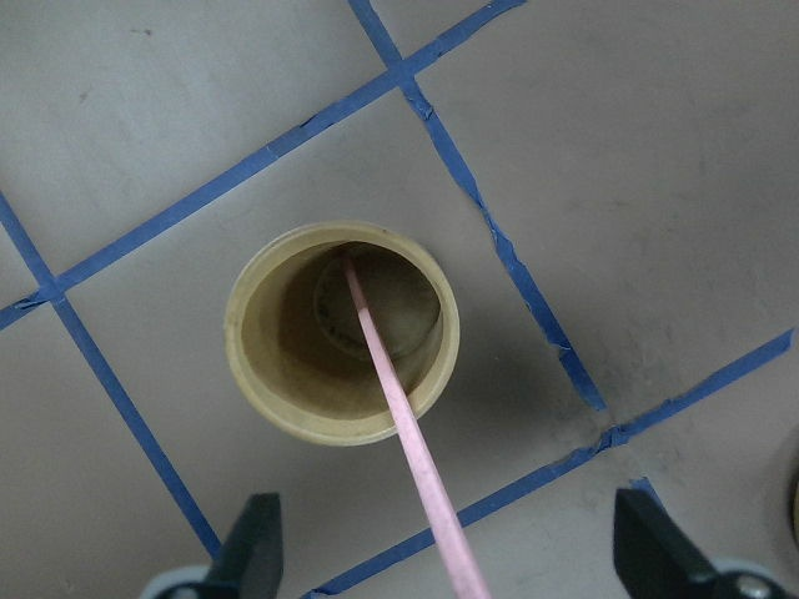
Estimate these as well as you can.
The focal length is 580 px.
Operator: What's the left/right, up/down, in/out move that gets the jaws onto the pale pink chopstick?
Robot: Right 0.3cm, then down 0.5cm, then back 1.8cm
